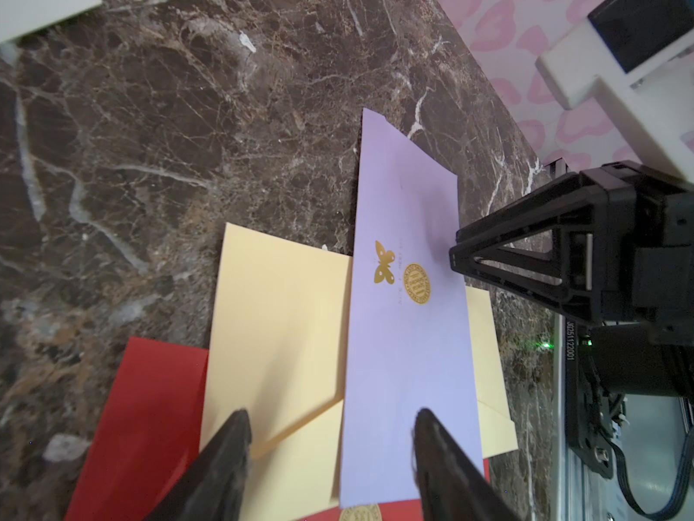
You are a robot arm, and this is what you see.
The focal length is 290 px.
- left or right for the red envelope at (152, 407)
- Easy: left.
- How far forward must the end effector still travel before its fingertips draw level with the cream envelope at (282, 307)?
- 5.2 cm along the approach axis.
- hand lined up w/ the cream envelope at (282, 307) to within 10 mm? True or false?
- False
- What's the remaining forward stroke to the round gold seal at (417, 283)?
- Around 10.7 cm forward.
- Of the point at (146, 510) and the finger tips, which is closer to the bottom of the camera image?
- The point at (146, 510) is nearer the bottom of the camera image than the finger tips.
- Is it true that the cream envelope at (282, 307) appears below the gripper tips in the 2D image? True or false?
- False.
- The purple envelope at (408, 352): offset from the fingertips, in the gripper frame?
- You'd move 4.5 cm right, 3.8 cm down and 7.0 cm forward.
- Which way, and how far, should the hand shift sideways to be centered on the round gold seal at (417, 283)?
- Best guess: 5.7 cm right.
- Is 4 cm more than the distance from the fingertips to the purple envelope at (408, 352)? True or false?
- False
